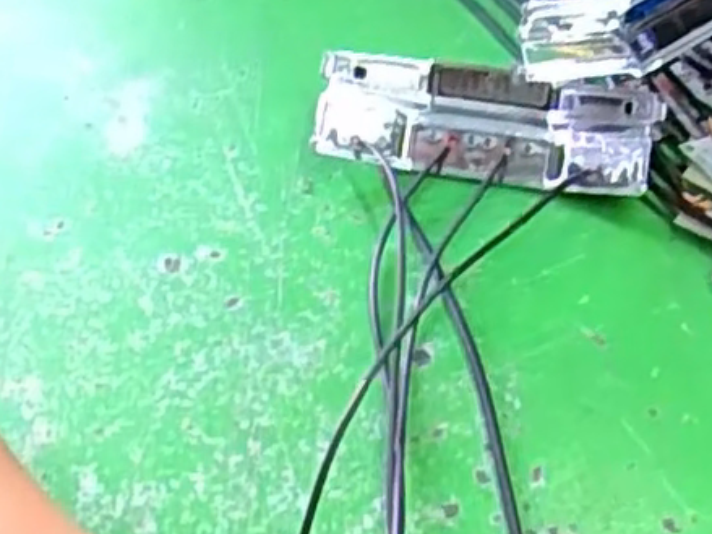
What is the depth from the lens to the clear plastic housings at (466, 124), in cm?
30.6
